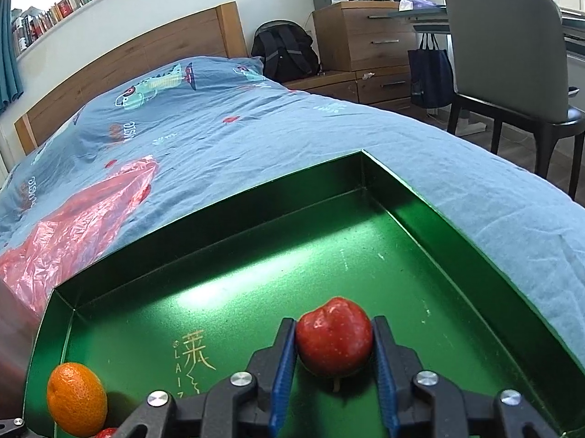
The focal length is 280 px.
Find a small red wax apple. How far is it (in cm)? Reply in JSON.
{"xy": [334, 334], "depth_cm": 10.1}
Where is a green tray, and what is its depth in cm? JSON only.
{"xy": [207, 287], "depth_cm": 17.0}
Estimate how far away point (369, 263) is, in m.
0.162
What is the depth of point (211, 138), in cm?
43.3
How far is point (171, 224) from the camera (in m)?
0.179
